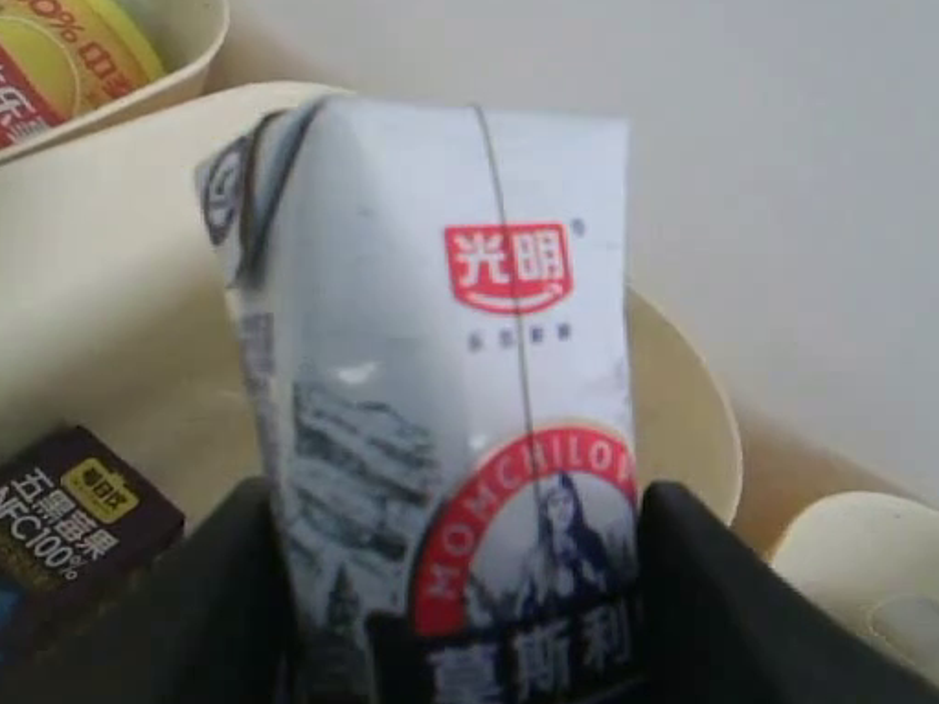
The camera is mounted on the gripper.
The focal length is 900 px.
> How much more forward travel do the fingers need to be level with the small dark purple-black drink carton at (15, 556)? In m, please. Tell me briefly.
About 0.119 m.
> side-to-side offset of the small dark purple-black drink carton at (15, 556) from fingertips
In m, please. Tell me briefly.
0.128 m to the left, roughly.
